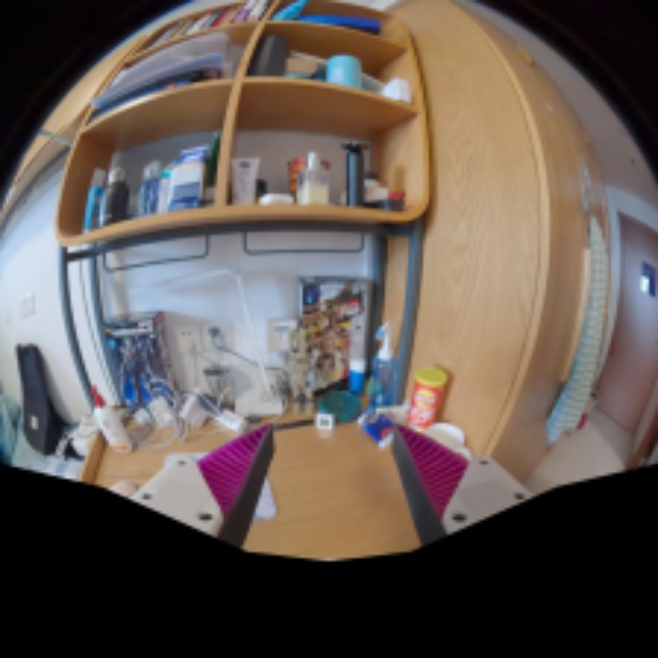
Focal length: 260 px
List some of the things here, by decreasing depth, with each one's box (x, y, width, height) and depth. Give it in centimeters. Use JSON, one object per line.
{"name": "blue spray bottle", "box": [370, 323, 27, 85], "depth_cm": 75.5}
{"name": "white desk lamp", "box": [129, 267, 153, 150], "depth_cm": 73.6}
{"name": "blue packet", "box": [358, 408, 39, 41], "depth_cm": 64.9}
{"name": "white power strip", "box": [214, 411, 33, 24], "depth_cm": 63.6}
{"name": "red chip canister", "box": [408, 367, 38, 65], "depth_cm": 51.2}
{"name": "black cylindrical bottle", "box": [341, 141, 26, 65], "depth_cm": 43.2}
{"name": "white tube", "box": [232, 159, 29, 47], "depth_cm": 41.6}

